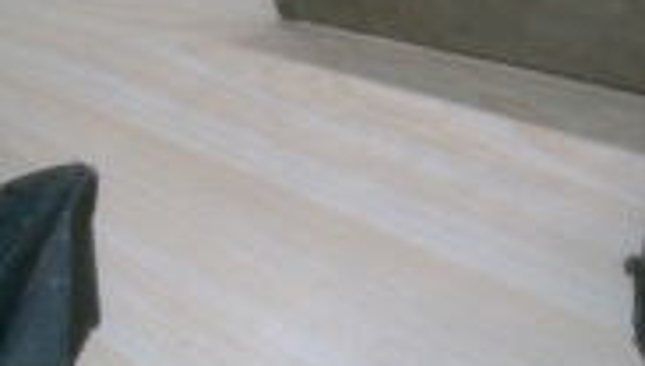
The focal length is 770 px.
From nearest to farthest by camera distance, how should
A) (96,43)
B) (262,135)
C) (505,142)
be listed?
1. (505,142)
2. (262,135)
3. (96,43)

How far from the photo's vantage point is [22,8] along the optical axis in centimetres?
46.6

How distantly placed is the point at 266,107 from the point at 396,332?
129 millimetres

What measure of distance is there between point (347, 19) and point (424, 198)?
0.11m

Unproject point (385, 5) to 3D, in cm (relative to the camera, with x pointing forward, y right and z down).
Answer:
(30.8, 2.6, -7.2)

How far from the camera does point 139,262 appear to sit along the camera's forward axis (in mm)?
276

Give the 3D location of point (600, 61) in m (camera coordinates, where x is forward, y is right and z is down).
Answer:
(0.260, 0.094, -0.041)

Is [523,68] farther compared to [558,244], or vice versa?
[523,68]

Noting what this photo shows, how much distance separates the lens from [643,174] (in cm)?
23.8

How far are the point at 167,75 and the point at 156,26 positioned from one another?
0.05 meters

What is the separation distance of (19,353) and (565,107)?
22.9cm

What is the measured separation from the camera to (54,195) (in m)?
0.09

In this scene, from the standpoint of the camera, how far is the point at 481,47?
0.29 metres

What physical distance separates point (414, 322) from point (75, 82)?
235 millimetres

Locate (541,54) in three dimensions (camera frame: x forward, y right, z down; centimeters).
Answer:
(27.3, 7.8, -4.6)

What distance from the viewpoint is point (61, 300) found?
0.276 feet

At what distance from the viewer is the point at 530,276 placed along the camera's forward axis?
0.735 ft

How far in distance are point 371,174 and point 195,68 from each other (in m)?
0.13

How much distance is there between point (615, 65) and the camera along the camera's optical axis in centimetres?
25.7

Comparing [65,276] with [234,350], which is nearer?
[65,276]

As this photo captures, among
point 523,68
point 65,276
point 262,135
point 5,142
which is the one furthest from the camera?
point 5,142

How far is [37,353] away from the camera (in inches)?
3.07

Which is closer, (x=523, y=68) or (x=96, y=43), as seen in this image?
(x=523, y=68)
